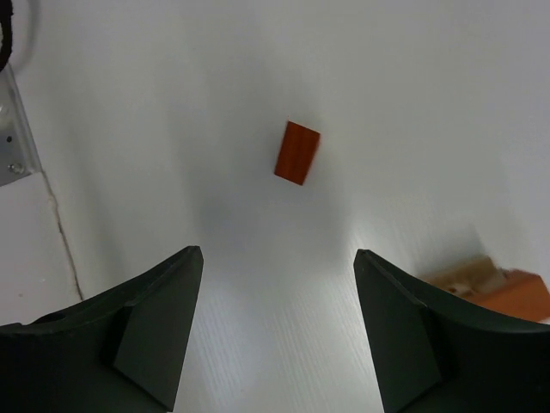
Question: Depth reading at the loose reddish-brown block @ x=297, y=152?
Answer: I'd say 29.0 cm.

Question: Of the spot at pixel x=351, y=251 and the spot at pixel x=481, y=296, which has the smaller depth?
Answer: It looks like the spot at pixel x=481, y=296 is nearer.

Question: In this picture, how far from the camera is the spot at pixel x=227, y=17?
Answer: I'd say 32.2 cm.

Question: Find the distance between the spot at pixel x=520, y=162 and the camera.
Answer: 29.4 cm.

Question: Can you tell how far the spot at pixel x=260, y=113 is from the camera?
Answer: Approximately 31.7 cm.

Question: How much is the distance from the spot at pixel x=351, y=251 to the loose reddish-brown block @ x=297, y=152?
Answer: roughly 10.1 cm

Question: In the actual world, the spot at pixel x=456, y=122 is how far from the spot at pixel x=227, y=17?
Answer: Close to 23.5 cm.

